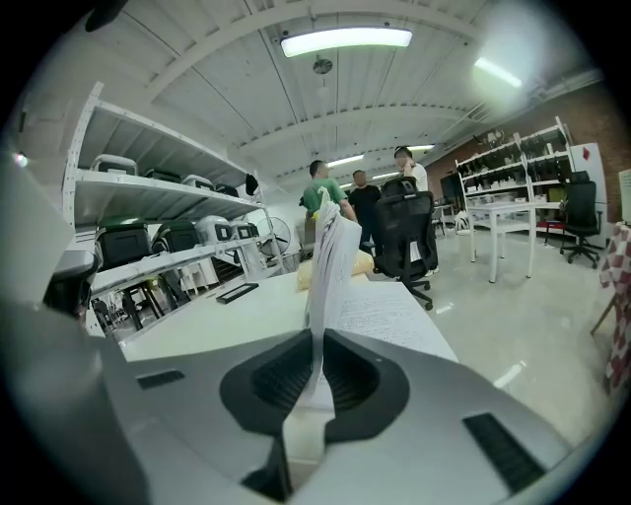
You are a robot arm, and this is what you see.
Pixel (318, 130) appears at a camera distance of 90 in.
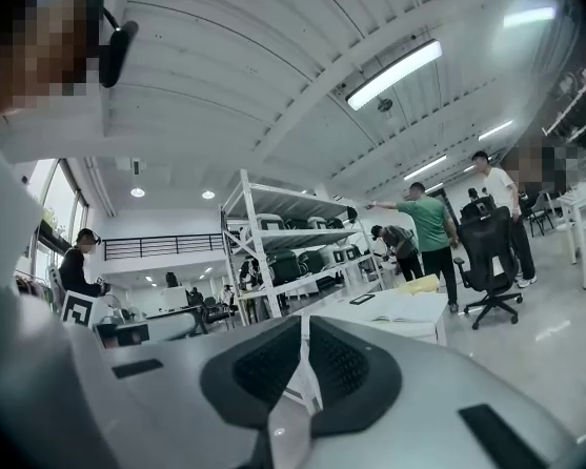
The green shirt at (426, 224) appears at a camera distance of 58 in.
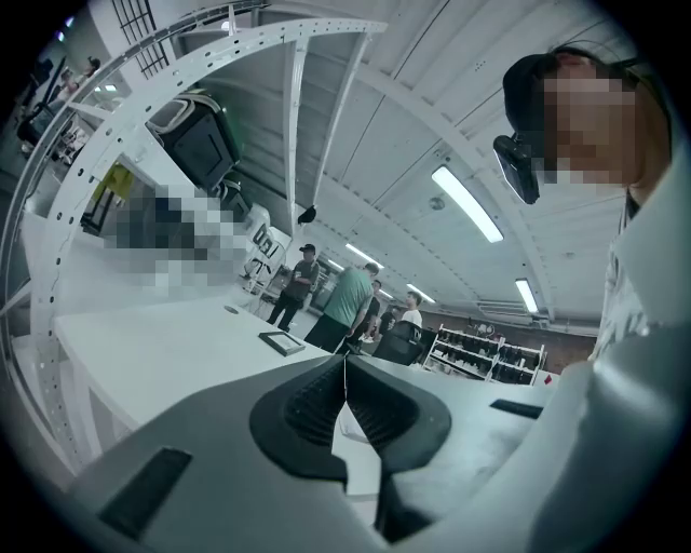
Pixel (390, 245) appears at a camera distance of 152 in.
